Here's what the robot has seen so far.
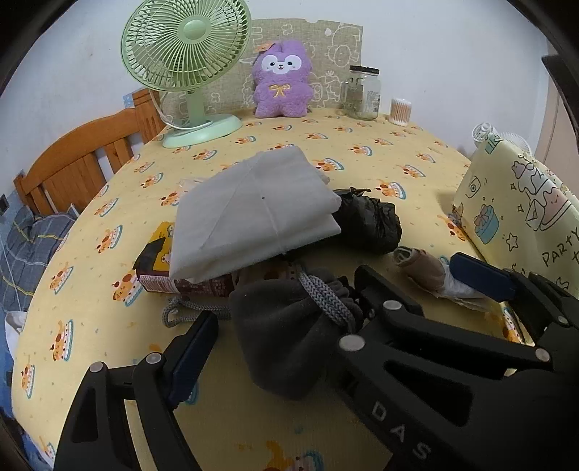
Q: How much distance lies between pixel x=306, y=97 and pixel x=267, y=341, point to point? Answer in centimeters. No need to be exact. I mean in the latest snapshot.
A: 52 centimetres
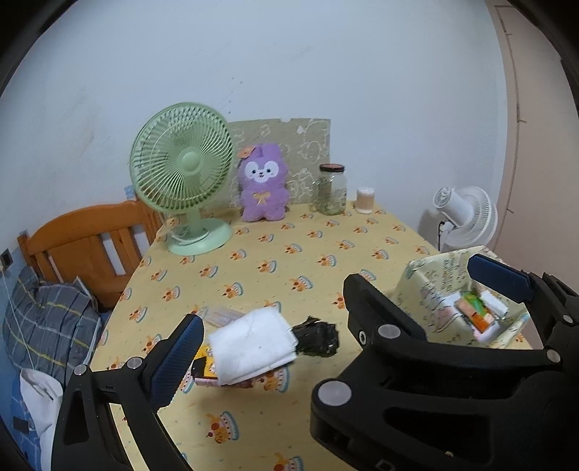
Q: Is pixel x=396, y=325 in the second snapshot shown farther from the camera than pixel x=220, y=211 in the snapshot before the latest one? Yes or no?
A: No
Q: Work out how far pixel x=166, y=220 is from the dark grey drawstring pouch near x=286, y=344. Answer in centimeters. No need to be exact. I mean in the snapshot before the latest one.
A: 17 centimetres
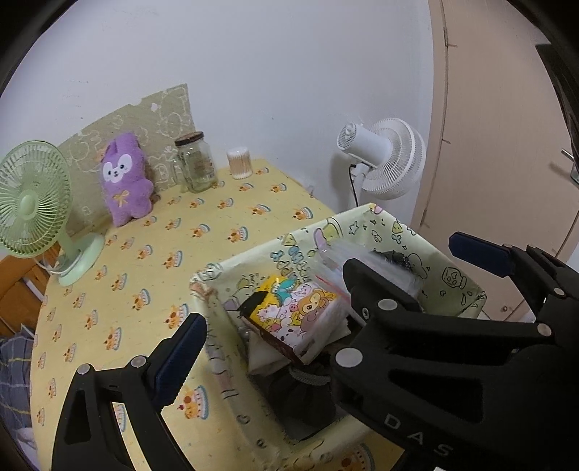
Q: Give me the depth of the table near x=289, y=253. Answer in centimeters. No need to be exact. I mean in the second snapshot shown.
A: 47 centimetres
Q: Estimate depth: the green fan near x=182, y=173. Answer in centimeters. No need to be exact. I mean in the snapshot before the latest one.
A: 34 centimetres
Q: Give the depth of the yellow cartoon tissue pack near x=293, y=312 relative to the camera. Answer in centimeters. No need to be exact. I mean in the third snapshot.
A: 16 centimetres
